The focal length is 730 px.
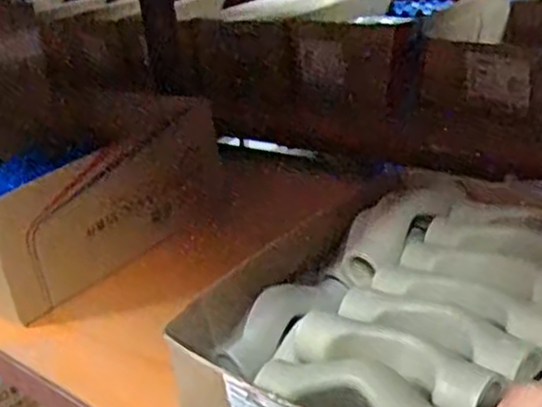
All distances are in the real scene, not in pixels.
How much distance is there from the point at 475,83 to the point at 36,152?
1.913 feet

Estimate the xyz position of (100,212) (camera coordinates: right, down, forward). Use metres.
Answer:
(-0.168, 0.009, 0.710)

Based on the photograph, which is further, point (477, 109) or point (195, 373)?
point (477, 109)

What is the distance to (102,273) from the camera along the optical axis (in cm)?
71.9

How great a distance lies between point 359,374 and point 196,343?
0.125 metres

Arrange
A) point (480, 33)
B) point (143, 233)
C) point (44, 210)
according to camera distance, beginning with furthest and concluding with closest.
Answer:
point (480, 33) > point (143, 233) > point (44, 210)

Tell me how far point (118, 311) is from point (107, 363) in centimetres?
5.8

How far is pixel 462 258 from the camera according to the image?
1.559 ft

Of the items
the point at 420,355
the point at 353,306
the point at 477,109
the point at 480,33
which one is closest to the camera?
the point at 420,355

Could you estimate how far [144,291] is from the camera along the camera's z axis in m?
0.755

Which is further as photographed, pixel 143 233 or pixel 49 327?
pixel 143 233

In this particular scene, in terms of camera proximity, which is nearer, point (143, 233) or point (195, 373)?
point (195, 373)

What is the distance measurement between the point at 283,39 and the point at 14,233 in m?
0.718

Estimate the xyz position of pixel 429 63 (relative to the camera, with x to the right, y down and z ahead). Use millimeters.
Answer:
(223, -198, 1044)

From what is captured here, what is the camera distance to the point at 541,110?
3.139 ft

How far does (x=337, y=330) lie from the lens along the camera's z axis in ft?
1.394

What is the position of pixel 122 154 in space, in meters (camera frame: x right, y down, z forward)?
(-0.147, -0.049, 0.720)

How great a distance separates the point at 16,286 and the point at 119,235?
118 millimetres

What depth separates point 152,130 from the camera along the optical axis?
74.4cm

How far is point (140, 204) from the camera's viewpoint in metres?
0.742

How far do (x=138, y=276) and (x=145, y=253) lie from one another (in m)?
0.025

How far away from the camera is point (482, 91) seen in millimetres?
1003

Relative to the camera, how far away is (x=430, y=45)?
1.037 meters
